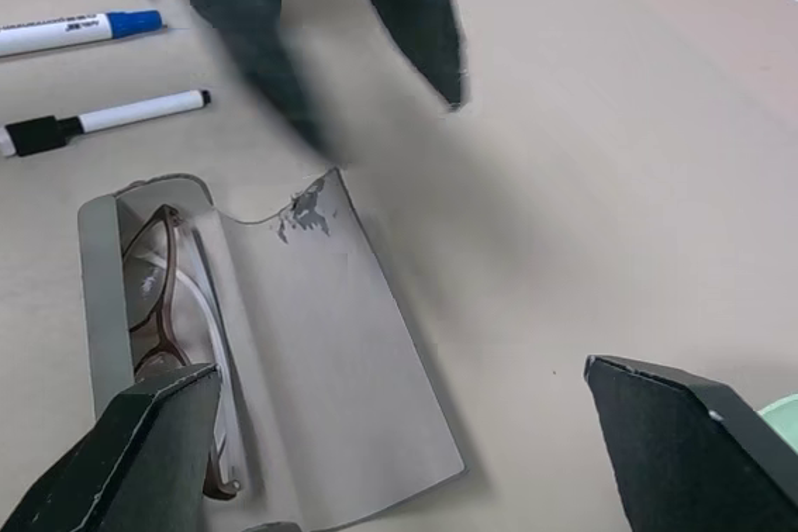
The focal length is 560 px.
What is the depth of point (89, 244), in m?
0.209
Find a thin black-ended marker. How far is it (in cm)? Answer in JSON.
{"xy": [42, 134], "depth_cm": 25.4}
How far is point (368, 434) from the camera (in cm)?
19.4
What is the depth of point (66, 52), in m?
0.295
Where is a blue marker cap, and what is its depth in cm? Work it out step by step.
Location: (127, 24)
Edge pixels: (111, 26), (163, 22)
Apparent span = √((163 − 111)² + (26 − 22)²) = 52 px
Physical span ≈ 2.9 cm
Distance = focal length × physical span ÷ apparent span = 560 × 2.9 ÷ 52 = 31.2 cm
